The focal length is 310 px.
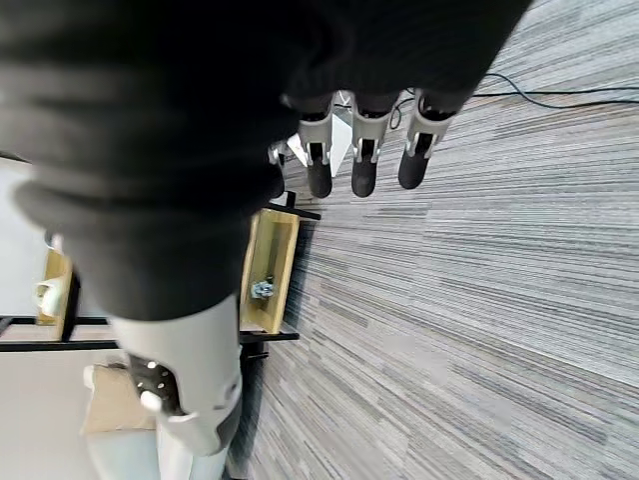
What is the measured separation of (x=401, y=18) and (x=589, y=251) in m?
0.688

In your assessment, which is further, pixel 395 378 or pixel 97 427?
pixel 97 427

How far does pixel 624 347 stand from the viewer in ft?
1.601

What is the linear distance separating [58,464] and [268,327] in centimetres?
149.7

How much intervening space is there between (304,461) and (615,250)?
113.0cm

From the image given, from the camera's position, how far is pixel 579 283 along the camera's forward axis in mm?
552

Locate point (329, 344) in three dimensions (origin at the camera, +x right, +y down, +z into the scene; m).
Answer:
(0.086, 0.320, 1.124)

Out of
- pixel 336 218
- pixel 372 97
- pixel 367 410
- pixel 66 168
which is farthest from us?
pixel 336 218

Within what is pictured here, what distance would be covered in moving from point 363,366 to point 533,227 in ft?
1.949

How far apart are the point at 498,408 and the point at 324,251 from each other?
75.9cm

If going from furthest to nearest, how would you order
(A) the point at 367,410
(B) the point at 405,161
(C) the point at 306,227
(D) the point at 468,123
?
(C) the point at 306,227
(A) the point at 367,410
(D) the point at 468,123
(B) the point at 405,161

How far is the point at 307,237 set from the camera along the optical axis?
1380mm

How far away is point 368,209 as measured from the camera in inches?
41.46

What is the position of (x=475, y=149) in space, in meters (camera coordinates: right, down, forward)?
(0.409, -0.255, 0.755)

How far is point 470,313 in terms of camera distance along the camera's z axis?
711mm

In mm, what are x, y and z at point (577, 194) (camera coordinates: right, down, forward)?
(497, -112, 571)

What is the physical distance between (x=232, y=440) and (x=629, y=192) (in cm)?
193.3

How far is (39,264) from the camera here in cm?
108.5

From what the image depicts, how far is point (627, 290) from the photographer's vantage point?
496 millimetres

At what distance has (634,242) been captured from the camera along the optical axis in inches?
19.53

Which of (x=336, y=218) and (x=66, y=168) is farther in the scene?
(x=336, y=218)

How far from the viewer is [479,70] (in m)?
0.072

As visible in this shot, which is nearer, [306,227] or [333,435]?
[333,435]
